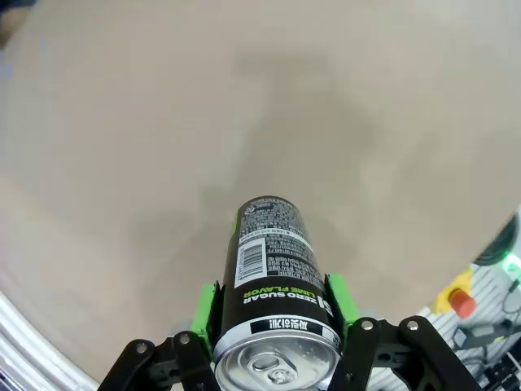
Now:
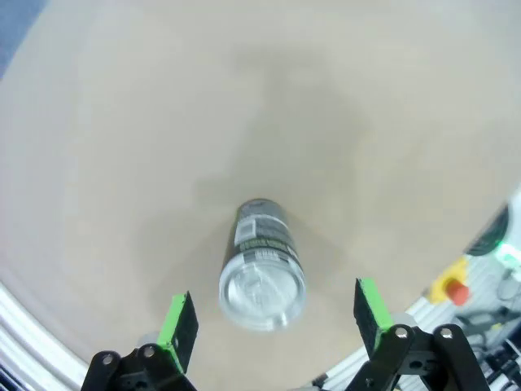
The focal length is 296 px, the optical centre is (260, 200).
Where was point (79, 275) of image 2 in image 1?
[69, 268]
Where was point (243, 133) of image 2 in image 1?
[245, 125]
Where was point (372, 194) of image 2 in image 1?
[380, 196]
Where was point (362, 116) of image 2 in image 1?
[373, 111]
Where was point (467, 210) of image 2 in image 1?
[479, 218]
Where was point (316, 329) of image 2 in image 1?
hidden
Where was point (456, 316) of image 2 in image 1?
[459, 327]
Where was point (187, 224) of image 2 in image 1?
[182, 219]
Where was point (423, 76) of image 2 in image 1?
[438, 73]
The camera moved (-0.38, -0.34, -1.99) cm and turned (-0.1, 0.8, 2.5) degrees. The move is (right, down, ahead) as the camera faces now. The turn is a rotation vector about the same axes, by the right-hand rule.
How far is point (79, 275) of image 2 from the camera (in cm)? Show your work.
In image 1: (69, 268)
Lens distortion: too large to triangulate
Depth by eye ≈ 31.8 cm
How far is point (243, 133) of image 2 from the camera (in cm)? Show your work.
In image 1: (245, 125)
Lens distortion: small
Corrected for the turn = (245, 125) rotated by (0.1, -0.8, -2.5) degrees = (238, 125)
Disparity in y = 125 - 133 = -8 px, too small to triangulate
Depth by eye ≈ 27.5 cm
